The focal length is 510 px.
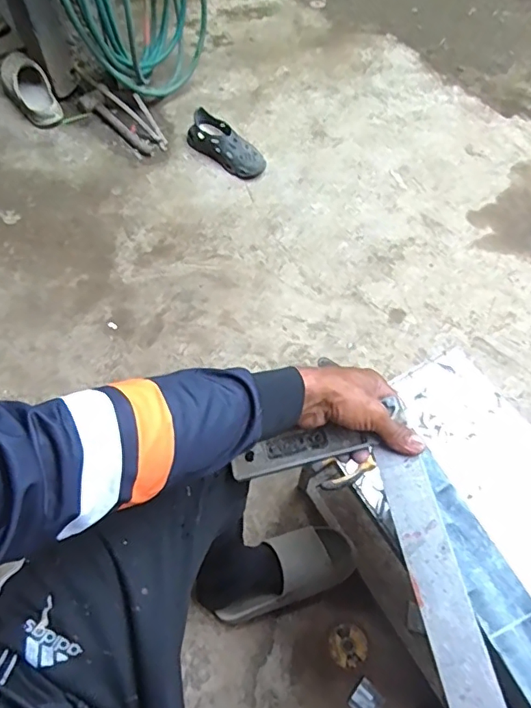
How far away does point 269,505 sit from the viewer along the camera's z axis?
1024mm

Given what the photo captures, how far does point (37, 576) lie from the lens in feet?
1.507

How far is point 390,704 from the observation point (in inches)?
33.55

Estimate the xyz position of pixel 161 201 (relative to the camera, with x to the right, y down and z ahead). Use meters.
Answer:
(-0.298, -0.438, 1.465)

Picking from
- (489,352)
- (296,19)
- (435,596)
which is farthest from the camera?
(296,19)

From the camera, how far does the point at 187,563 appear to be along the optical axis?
1.618 ft

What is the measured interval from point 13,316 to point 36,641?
0.934 m

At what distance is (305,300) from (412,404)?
0.544 m

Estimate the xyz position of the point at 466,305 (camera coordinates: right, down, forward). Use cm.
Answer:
(51.5, -12.5, 130.6)

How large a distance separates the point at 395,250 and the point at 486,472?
0.786 metres

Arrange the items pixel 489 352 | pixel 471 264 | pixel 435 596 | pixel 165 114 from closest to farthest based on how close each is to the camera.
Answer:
pixel 435 596 < pixel 489 352 < pixel 471 264 < pixel 165 114

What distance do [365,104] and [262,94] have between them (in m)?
0.361

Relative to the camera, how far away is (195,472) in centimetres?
41.2

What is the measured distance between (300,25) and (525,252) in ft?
4.479

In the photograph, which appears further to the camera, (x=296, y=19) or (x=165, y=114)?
(x=296, y=19)

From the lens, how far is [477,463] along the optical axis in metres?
0.764

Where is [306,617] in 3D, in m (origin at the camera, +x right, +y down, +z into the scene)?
(0.074, 0.477, 0.924)

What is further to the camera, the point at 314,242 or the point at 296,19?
the point at 296,19

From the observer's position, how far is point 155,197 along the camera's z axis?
1.471m

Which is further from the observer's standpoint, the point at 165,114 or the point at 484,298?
the point at 165,114

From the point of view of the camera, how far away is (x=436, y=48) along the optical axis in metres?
2.012

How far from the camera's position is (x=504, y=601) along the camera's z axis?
0.437m

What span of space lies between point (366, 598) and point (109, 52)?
5.392 ft
